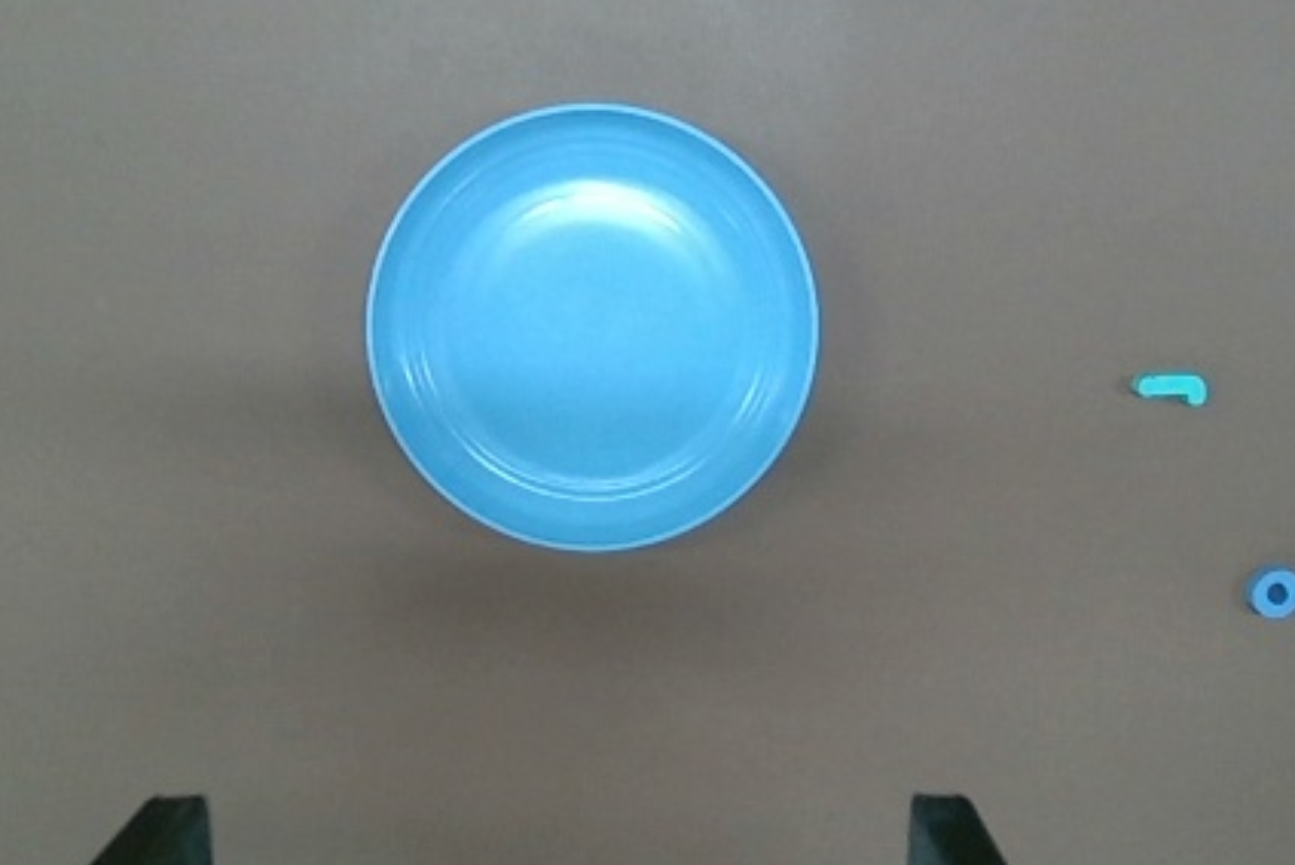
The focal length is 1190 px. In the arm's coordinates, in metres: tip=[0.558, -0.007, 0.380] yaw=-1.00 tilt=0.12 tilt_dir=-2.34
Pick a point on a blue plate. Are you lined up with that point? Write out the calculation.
Blue plate: at (590, 322)
Going straight down, the gripper lands at: (592, 344)
Gap right in the picture ≈ -0.001 m
Gap up in the picture ≈ 0.010 m
Picture right, in the arm's axes = (cos(yaw), sin(yaw)) = (cos(-1.00), sin(-1.00)) = (0.540, -0.841)
Picture up, in the arm's axes = (-sin(yaw), cos(yaw)) = (0.841, 0.540)
Move = gap right · picture right + gap up · picture up = -0.001 · (0.540, -0.841) + 0.010 · (0.841, 0.540) = (0.008, 0.006) m
Target = tip + move = (0.558, -0.007) + (0.008, 0.006) = (0.566, -0.001) m
Length of the move = √(0.008² + 0.006²) = 0.010 m
Lined up (within 0.02 m)? 0.010 < 0.02, so yes
